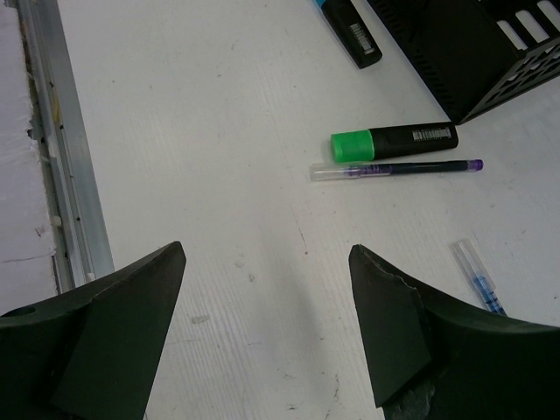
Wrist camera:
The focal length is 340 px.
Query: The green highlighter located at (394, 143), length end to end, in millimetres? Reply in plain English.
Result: The estimate for the length of the green highlighter located at (394, 143) is 108 millimetres.
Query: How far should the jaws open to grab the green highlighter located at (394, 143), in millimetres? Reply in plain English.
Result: The span of the green highlighter located at (394, 143) from edge to edge is 25 millimetres.
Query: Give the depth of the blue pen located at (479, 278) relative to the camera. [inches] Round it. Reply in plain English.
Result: Along the camera's viewing axis, the blue pen located at (479, 278) is 10 inches out.
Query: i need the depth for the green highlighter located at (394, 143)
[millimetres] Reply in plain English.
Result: Along the camera's viewing axis, the green highlighter located at (394, 143) is 282 millimetres out.
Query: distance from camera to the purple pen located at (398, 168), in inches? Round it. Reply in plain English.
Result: The distance from the camera to the purple pen located at (398, 168) is 11 inches.
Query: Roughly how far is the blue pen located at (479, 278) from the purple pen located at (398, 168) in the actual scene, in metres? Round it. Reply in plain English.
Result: A straight line from the blue pen located at (479, 278) to the purple pen located at (398, 168) would be 0.11 metres long.
